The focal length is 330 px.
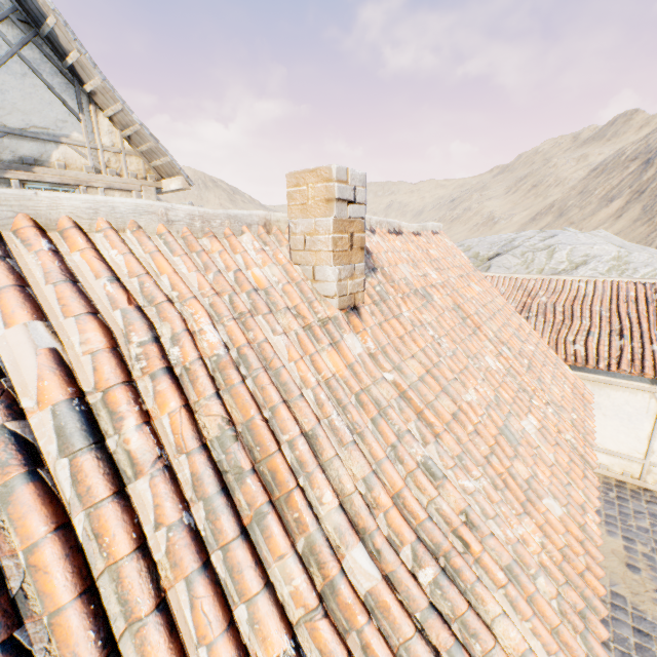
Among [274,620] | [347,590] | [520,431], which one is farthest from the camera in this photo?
[520,431]

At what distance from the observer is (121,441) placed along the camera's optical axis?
143 centimetres

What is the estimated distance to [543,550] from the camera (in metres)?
2.62

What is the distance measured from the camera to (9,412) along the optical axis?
1263 mm

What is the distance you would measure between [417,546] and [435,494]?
400 millimetres

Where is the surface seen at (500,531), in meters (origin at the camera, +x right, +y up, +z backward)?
(1.28, -1.51, -2.44)

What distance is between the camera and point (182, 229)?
246 centimetres

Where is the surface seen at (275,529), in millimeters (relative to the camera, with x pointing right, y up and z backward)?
(-247, -938, -1535)

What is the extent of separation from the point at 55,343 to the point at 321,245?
1.95 meters

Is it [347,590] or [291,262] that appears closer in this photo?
[347,590]

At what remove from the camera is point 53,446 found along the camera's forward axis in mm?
1304

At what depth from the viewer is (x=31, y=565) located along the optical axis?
1087mm

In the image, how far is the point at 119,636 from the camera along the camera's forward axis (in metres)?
1.11

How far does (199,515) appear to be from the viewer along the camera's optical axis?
56.7 inches

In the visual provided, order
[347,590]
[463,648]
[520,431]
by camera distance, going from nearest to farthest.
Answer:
[347,590], [463,648], [520,431]

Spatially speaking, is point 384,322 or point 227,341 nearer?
point 227,341

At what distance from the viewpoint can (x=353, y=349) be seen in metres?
2.78

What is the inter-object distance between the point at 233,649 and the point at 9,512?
36.4 inches

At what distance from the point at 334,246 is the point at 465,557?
8.02 ft

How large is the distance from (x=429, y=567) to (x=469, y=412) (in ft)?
5.20

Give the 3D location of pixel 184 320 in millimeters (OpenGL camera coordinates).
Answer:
(-859, 46, -1957)

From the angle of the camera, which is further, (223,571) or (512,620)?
(512,620)

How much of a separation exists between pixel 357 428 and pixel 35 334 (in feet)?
6.02
